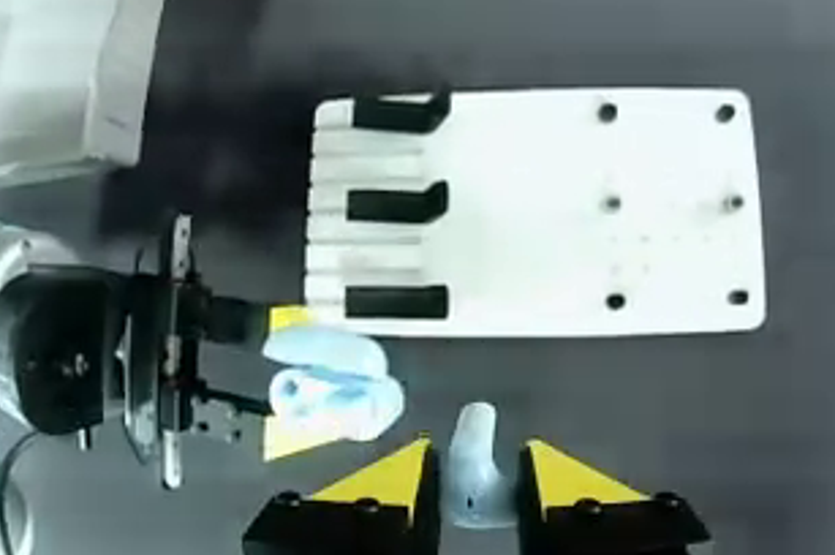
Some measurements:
**Question:** is the white board seen at (599, 219) thinner than 80 millimetres across
Return a boolean.
**Answer:** False

